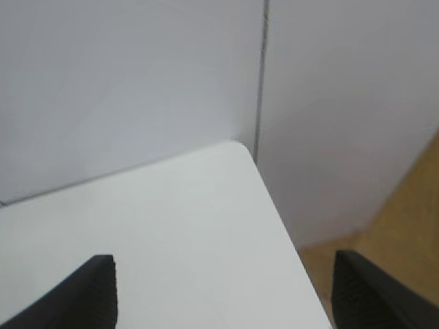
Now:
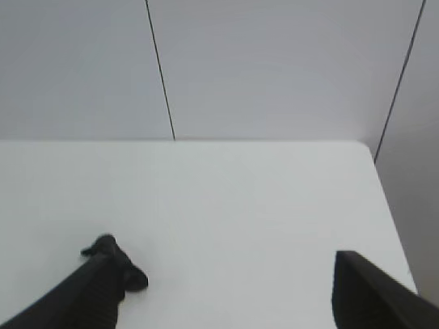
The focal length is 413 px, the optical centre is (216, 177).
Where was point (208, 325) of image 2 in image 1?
out of view
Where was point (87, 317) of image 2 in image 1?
on the gripper
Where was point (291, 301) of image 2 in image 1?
out of view
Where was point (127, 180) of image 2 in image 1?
out of view
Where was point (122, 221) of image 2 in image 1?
out of view
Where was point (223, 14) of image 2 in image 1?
[19, 89]
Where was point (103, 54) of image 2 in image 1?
out of view
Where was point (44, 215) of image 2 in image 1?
out of view
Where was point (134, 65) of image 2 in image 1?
out of view
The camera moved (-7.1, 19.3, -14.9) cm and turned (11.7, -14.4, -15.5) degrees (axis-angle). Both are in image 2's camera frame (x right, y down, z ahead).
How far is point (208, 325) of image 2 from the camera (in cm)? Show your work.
Same point in image 1: out of view, so can't triangulate
Depth: about 48.9 cm
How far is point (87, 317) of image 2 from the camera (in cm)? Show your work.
Same point in image 1: it moves with the camera, so can't triangulate
Depth: about 9.8 cm
